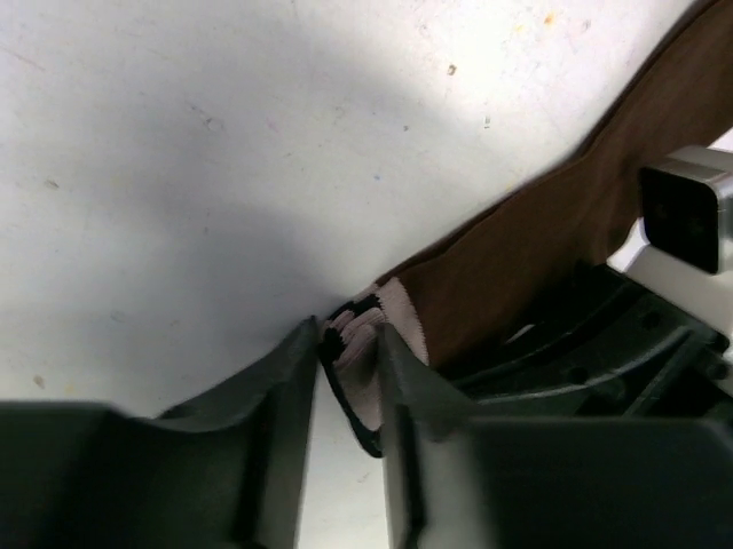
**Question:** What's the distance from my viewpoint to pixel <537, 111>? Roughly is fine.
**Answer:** 17 cm

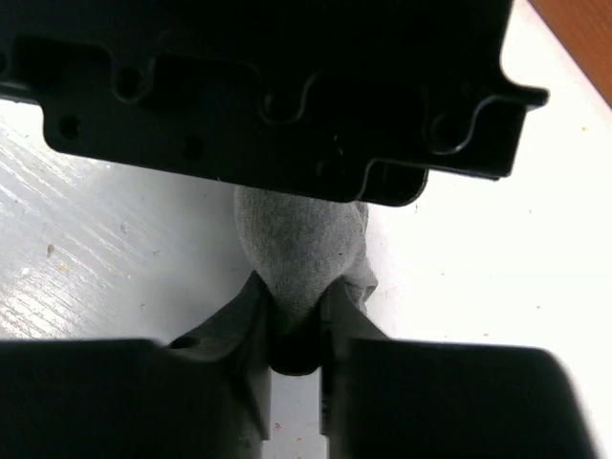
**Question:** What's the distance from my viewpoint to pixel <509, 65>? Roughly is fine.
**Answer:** 21 cm

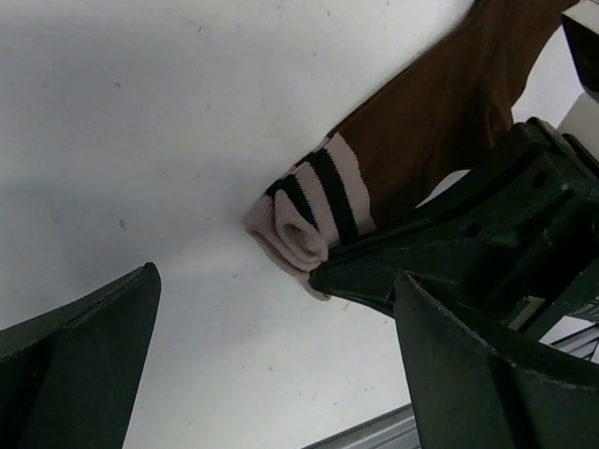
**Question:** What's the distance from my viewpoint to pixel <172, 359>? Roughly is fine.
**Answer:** 21 cm

